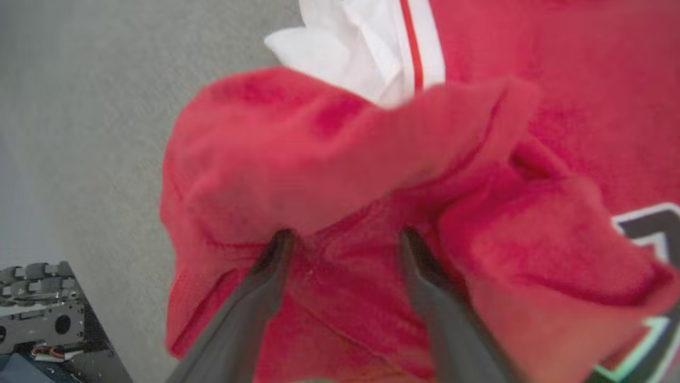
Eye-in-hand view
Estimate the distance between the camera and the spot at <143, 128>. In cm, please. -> about 15.2cm
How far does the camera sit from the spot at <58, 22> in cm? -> about 18.4cm
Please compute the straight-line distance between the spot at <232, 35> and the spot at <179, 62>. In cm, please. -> about 3.6cm
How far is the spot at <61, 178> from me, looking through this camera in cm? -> about 15.8cm
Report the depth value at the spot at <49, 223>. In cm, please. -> about 16.2cm
